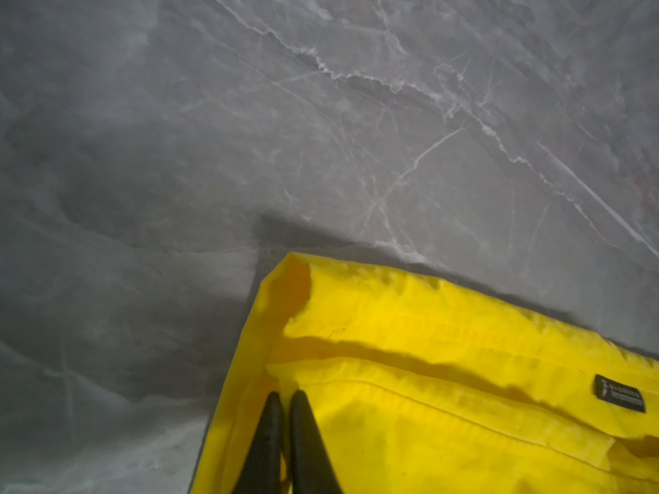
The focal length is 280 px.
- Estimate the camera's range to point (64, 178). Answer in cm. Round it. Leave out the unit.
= 9
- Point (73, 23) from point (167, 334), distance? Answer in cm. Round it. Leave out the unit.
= 11
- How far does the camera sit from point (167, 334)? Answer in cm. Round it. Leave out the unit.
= 10
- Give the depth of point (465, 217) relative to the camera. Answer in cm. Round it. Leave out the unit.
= 17
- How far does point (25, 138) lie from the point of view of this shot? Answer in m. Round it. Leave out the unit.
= 0.08
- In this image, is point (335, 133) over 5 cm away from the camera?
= Yep
